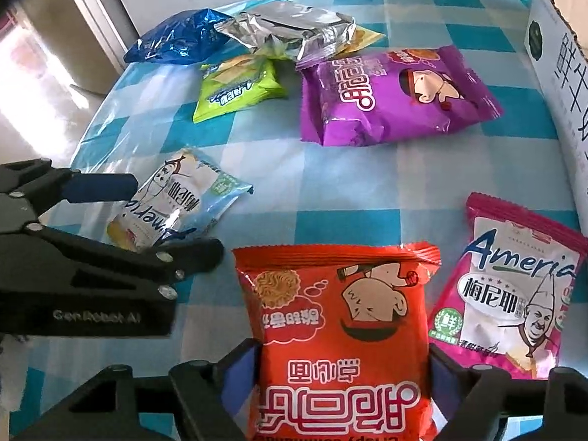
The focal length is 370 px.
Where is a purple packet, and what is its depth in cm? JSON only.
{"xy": [372, 98], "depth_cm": 19.2}
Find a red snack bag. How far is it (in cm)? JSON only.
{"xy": [337, 314], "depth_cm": 13.0}
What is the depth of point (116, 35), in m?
0.614
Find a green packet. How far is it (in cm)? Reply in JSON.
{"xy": [234, 85], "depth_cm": 24.1}
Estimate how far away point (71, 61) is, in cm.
74.2
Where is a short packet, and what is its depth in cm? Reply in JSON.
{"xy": [184, 198], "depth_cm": 19.7}
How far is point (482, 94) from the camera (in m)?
0.192
